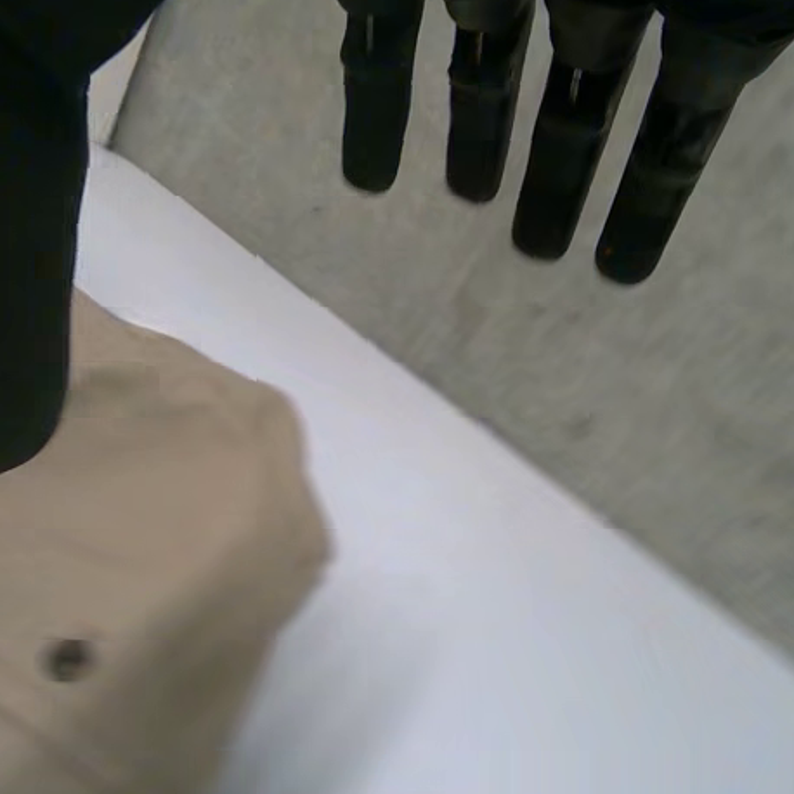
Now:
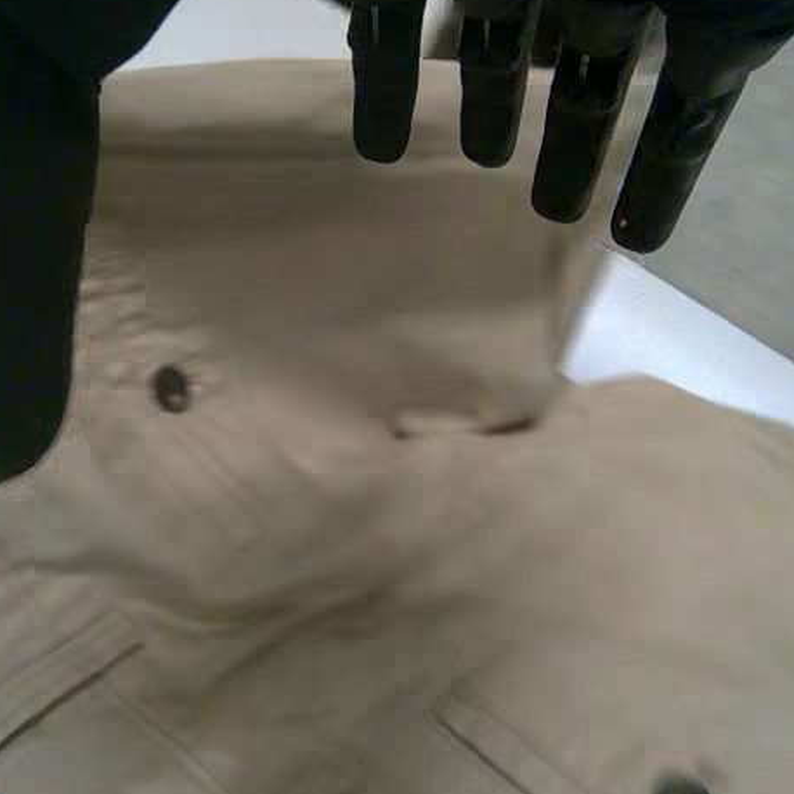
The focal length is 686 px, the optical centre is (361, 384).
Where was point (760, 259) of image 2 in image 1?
[345, 256]
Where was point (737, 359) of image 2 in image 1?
[321, 339]
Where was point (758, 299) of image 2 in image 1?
[344, 289]
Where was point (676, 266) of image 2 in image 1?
[285, 258]
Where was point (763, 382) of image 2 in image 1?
[338, 358]
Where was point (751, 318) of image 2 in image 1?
[340, 305]
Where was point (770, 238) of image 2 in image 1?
[351, 239]
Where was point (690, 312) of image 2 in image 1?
[292, 299]
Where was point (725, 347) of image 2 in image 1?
[314, 329]
